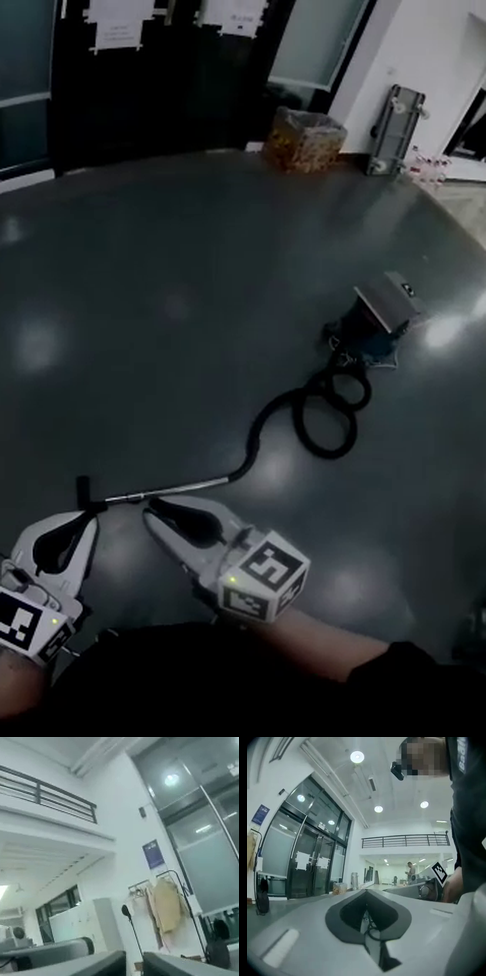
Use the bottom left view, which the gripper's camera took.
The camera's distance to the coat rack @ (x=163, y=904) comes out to 1.97 m.
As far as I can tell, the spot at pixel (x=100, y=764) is 3.42 m from the camera.
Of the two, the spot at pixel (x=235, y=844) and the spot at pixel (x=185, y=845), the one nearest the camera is the spot at pixel (x=235, y=844).
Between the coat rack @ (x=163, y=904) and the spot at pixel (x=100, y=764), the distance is 3.37 m.
